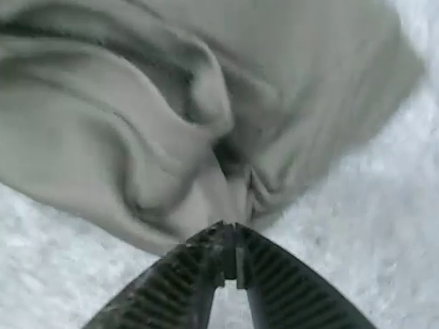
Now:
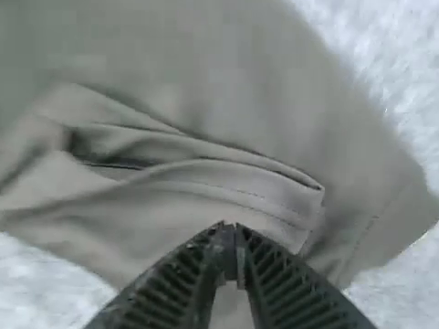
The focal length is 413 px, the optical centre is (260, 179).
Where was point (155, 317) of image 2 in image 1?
on the gripper
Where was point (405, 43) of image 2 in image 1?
out of view
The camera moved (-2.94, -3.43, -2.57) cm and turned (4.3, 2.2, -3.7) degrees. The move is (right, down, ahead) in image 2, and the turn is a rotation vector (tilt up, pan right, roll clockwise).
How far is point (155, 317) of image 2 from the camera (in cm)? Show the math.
Match in image 1: it moves with the camera, so can't triangulate
Depth by eye ~ 9.0 cm
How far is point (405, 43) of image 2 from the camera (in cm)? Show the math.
Match in image 1: out of view, so can't triangulate
Depth by eye ~ 17.9 cm
